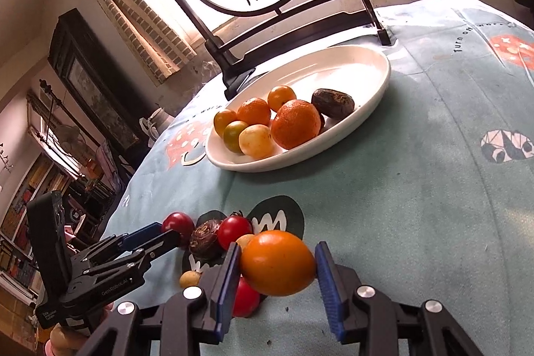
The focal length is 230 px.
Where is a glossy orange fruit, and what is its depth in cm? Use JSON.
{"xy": [277, 263], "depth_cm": 10.4}
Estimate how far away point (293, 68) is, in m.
0.351
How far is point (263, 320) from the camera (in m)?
0.147
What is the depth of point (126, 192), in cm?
45.9
